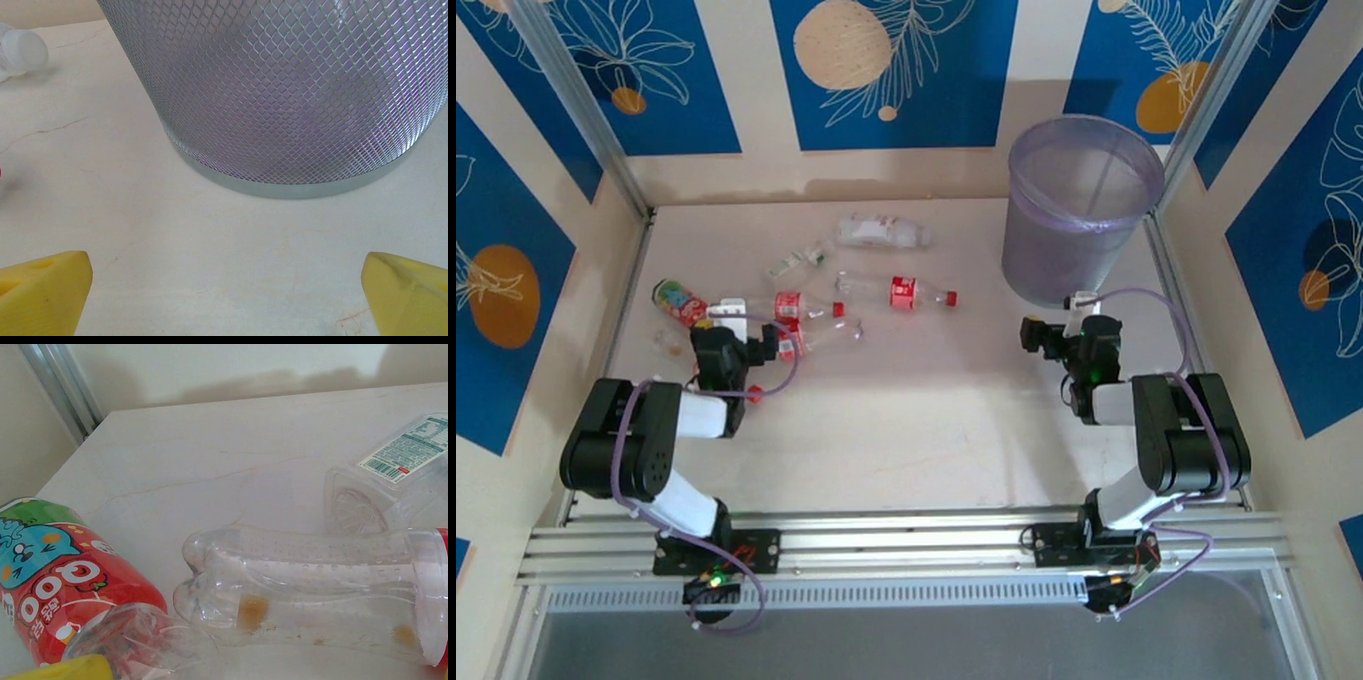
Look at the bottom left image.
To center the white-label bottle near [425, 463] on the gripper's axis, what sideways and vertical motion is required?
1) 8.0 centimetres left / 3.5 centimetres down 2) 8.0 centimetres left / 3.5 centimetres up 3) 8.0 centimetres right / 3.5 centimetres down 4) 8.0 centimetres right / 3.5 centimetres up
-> 4
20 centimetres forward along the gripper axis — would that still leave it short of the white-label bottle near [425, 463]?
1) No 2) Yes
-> 1
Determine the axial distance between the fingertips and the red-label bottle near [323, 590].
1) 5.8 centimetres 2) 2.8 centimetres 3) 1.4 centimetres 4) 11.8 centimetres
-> 1
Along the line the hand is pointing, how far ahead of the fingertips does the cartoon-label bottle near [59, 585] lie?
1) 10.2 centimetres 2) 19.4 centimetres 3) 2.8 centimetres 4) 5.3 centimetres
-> 4
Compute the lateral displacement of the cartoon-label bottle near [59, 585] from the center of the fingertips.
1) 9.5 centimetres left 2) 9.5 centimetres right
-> 1
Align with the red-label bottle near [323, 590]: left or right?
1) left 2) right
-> 2
